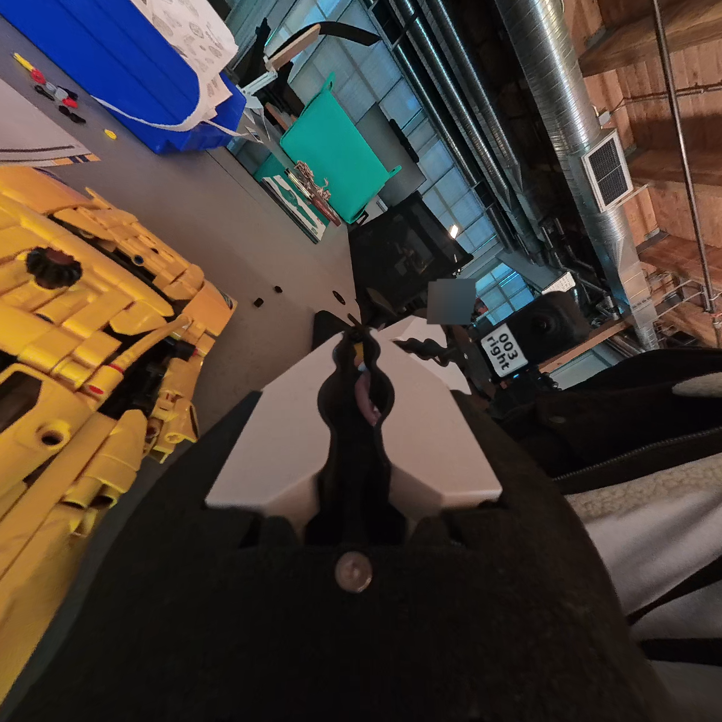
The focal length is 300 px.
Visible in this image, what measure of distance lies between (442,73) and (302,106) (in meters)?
2.227

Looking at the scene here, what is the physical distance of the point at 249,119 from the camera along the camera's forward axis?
1.013m

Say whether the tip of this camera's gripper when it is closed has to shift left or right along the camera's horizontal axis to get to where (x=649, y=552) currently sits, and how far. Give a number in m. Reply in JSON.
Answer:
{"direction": "right", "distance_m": 0.207}

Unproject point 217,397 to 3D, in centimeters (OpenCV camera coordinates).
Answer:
(-10.3, 2.6, 21.9)

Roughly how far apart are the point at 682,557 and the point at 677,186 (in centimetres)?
438.1

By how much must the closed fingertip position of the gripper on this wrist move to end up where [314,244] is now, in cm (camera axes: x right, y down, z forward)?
(-10.6, -25.1, 53.6)

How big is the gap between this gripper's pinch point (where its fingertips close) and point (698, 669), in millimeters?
282

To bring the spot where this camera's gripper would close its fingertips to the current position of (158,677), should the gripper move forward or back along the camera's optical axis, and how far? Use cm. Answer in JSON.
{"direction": "back", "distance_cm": 11.3}

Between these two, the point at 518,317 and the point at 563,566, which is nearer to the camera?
the point at 563,566

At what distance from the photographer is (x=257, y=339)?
29.9cm

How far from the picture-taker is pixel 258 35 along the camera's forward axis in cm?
225.4

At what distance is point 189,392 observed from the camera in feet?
0.508

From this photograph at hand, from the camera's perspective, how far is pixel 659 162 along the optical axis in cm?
315.6

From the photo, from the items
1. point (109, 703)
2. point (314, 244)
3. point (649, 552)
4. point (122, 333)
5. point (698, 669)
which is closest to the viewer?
point (109, 703)

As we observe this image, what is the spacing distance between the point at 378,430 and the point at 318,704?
0.054m

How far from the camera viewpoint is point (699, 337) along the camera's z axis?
12.751 ft

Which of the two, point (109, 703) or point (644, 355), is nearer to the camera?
point (109, 703)

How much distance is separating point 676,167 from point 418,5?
159.45 inches

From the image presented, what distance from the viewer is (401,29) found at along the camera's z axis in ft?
16.400

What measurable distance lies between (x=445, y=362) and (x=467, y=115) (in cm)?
602.8

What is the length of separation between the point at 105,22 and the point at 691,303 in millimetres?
5748

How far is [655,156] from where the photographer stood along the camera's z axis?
3.234m

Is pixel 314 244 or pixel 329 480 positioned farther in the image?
pixel 314 244

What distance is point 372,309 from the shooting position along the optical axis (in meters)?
1.003

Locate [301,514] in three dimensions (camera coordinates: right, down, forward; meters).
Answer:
(-0.014, 0.035, 0.069)

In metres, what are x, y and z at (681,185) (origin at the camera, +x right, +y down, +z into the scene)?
(3.073, -1.685, 2.904)

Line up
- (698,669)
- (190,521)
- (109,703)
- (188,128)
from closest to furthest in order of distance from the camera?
(109,703)
(190,521)
(698,669)
(188,128)
